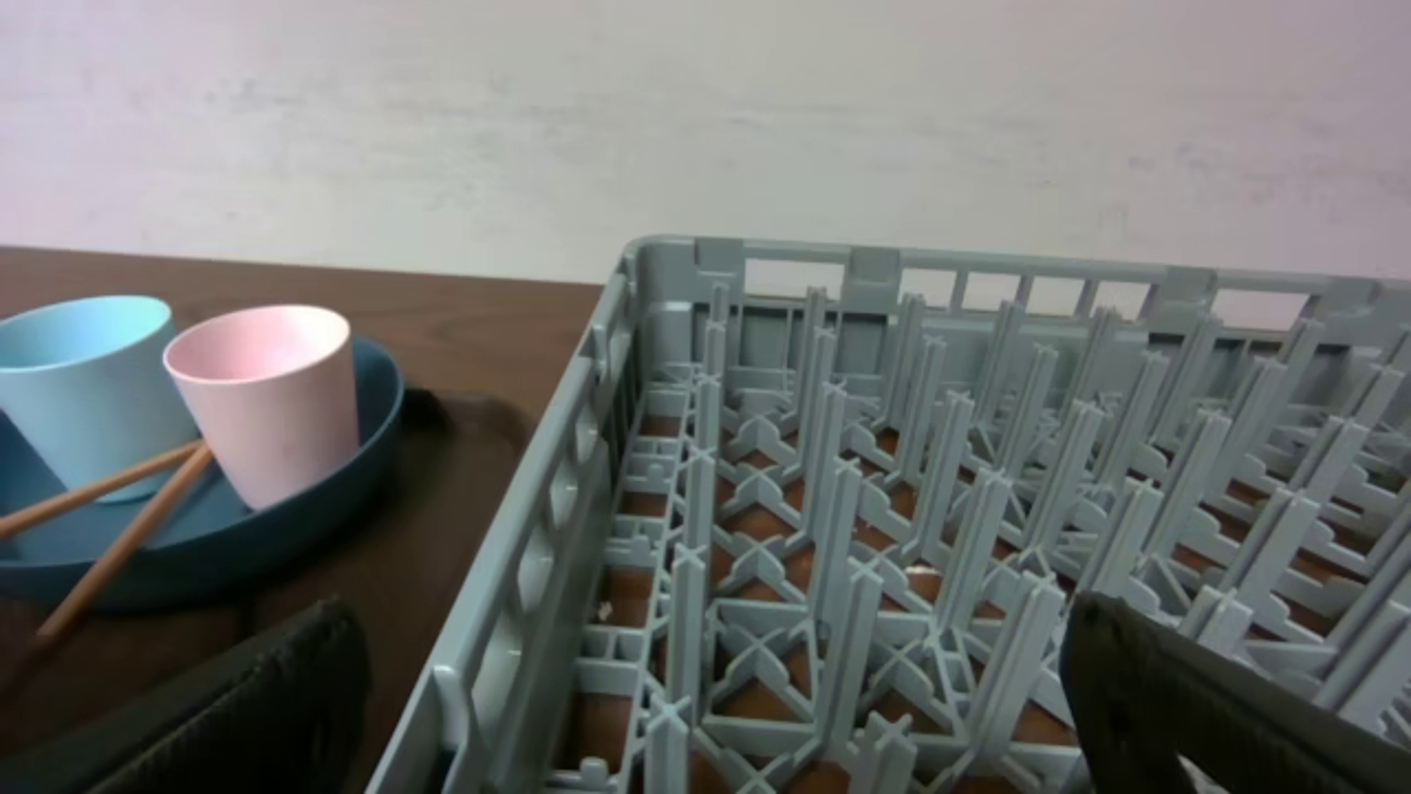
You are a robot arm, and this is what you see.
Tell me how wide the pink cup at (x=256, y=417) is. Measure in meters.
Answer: 0.069 meters
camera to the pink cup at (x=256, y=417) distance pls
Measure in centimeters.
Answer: 29.9 centimeters
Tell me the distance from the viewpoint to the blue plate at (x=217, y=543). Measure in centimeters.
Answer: 27.9 centimeters
